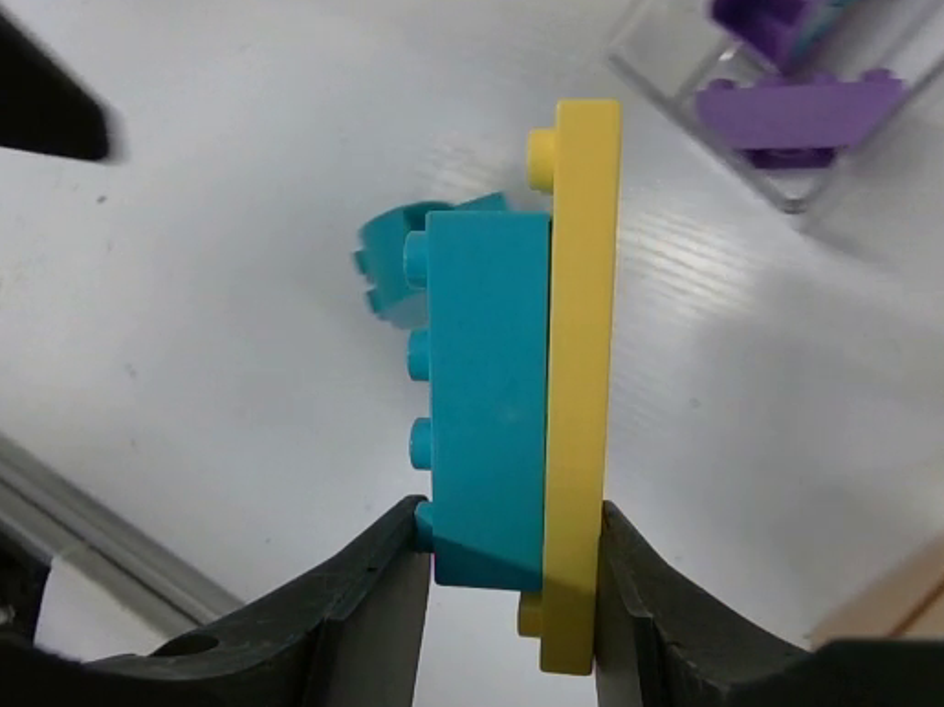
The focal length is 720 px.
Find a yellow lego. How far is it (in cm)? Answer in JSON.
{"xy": [576, 156], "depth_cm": 10.4}
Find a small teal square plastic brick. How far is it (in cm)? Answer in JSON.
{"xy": [481, 262], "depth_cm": 10.9}
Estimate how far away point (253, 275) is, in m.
0.35
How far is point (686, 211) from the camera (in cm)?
27.2
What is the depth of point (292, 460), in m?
0.36
